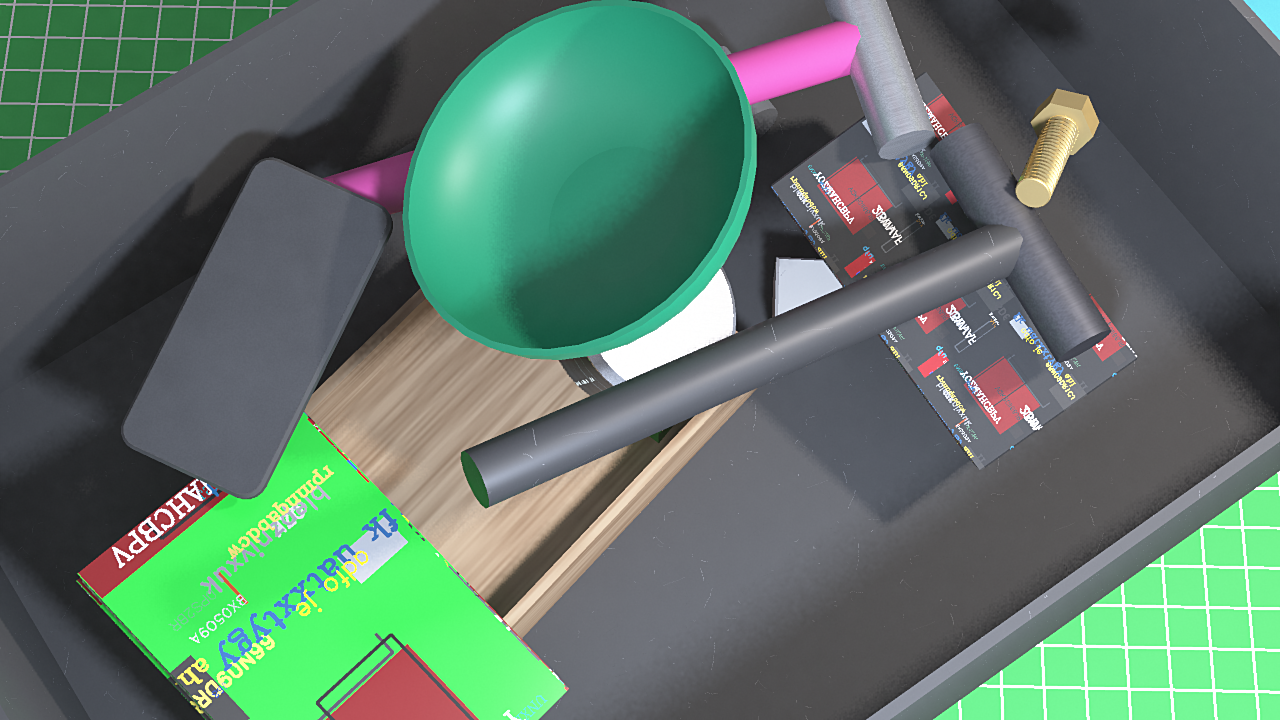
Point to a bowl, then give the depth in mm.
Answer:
(580, 181), 860 mm

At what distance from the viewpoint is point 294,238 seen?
862mm

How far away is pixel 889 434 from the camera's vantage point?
3.109 feet

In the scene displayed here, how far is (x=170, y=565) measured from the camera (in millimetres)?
838

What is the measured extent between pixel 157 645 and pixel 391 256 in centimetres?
25.1

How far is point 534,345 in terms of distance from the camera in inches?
32.02

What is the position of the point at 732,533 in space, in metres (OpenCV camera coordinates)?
(0.045, 0.084, 0.932)

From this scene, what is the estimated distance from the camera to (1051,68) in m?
1.015

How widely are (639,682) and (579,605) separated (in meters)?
0.047

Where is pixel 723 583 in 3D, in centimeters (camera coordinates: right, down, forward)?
(4.0, 10.8, 92.3)

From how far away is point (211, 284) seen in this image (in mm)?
859

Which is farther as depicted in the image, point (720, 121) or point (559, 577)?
point (559, 577)

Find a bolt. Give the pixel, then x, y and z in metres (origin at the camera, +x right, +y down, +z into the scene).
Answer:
(1055, 143), at (0.184, -0.096, 0.850)

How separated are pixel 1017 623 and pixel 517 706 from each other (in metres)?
0.238

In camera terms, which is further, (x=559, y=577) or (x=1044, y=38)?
(x=1044, y=38)

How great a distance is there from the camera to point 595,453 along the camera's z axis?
764 mm

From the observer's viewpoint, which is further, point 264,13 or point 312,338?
point 264,13

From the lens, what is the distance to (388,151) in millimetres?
999

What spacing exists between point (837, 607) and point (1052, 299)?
191 mm
